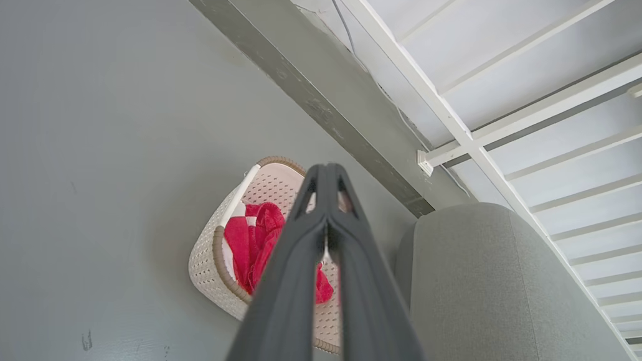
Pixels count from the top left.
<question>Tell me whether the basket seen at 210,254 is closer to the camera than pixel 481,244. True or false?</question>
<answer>True.</answer>
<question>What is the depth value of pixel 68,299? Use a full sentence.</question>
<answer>From the viewpoint of this photo, pixel 68,299 is 33.9 cm away.</answer>
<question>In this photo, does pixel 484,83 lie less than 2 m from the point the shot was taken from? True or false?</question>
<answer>True.</answer>
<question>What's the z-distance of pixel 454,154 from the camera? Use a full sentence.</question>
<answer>The camera sees pixel 454,154 at a depth of 91.4 cm.</answer>
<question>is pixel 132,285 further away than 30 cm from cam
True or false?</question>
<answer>True.</answer>
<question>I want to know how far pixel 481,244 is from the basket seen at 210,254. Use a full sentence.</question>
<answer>In the real scene, pixel 481,244 and the basket seen at 210,254 are separated by 49.4 cm, point to point.</answer>
